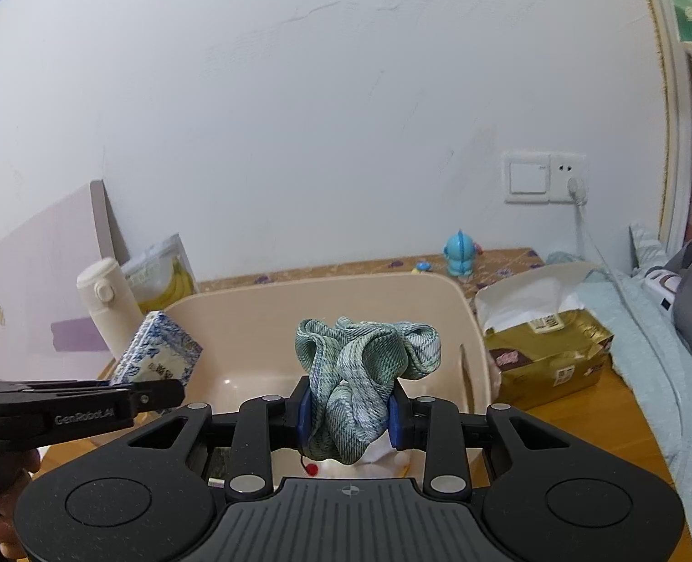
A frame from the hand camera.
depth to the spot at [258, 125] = 51 cm
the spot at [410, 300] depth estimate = 30 cm
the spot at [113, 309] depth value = 33 cm
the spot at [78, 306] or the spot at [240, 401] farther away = The spot at [78, 306]
